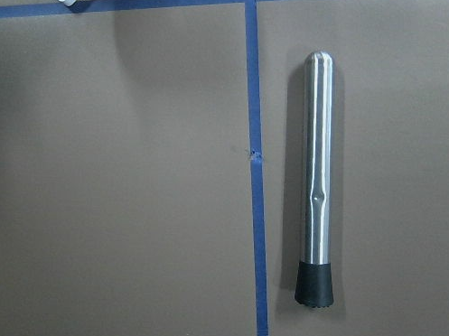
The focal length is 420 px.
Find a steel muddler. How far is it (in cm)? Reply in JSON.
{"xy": [315, 179], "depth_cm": 34.1}
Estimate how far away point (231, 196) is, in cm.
36.4
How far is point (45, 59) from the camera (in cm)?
36.1
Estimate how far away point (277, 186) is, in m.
0.362
